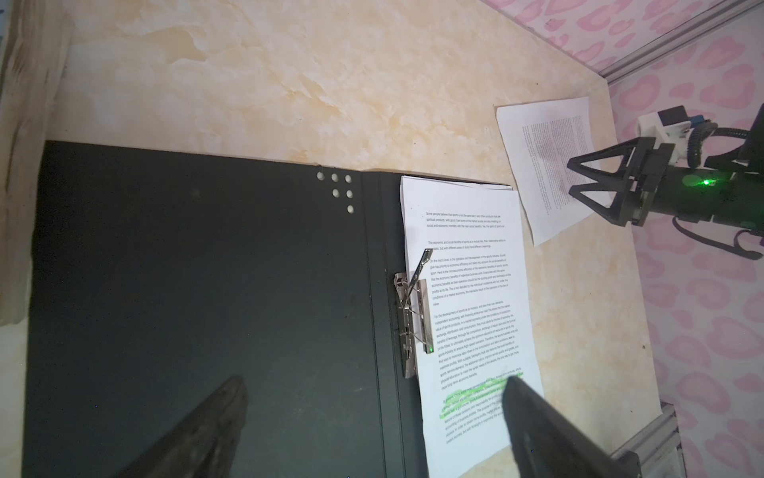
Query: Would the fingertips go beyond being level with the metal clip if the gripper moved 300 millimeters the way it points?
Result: Yes
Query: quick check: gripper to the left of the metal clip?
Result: Yes
